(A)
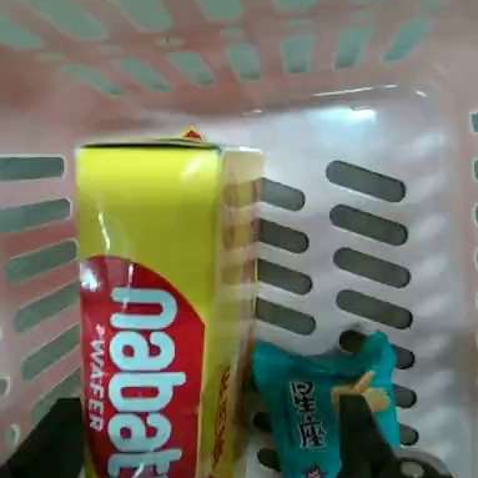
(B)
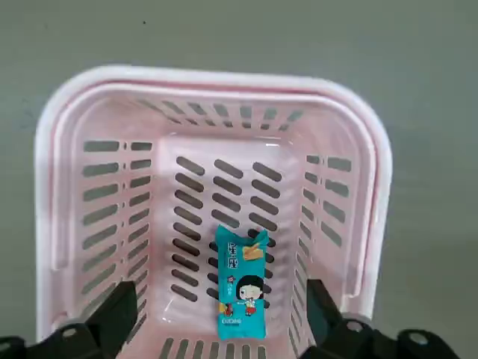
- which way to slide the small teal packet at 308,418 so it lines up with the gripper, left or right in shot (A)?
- Left.
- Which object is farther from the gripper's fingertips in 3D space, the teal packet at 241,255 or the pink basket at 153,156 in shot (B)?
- The pink basket.
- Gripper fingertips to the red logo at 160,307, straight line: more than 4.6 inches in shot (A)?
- No.
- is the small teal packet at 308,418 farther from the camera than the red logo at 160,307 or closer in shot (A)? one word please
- Farther.
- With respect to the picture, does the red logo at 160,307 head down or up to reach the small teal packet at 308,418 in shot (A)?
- Down.
